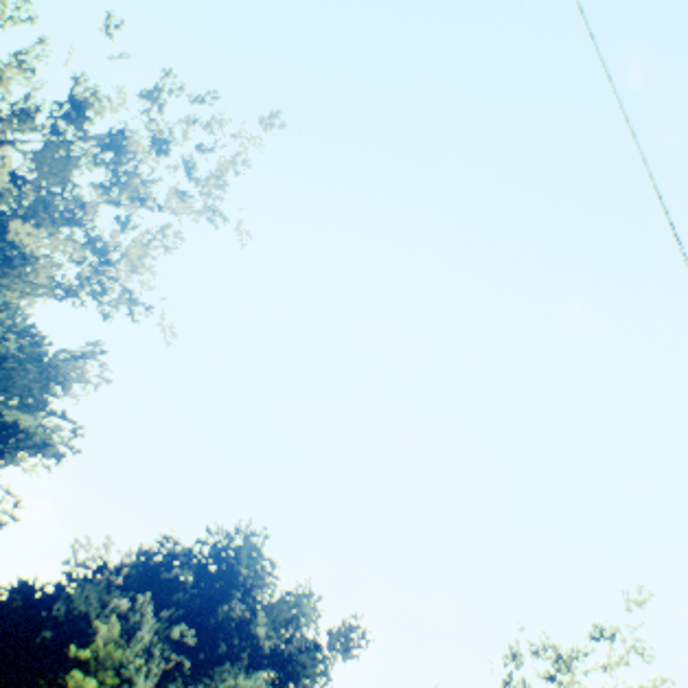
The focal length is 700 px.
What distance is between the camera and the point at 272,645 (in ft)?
200

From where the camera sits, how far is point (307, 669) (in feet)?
199

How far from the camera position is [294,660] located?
197 feet

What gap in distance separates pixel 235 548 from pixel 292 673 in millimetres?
11741

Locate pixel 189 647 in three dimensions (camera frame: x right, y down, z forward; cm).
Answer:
(-1210, 2421, 5822)

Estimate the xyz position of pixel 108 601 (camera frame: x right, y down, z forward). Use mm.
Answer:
(-18545, 20451, 58342)

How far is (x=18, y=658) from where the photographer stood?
187ft

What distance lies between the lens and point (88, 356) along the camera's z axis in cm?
5883

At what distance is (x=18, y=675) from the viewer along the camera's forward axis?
2350 inches

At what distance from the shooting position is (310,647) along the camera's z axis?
6240 centimetres

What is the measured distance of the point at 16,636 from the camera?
5793cm

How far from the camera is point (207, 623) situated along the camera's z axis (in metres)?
59.7

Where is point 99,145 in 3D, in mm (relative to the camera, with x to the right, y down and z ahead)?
(-6692, -5551, 19755)
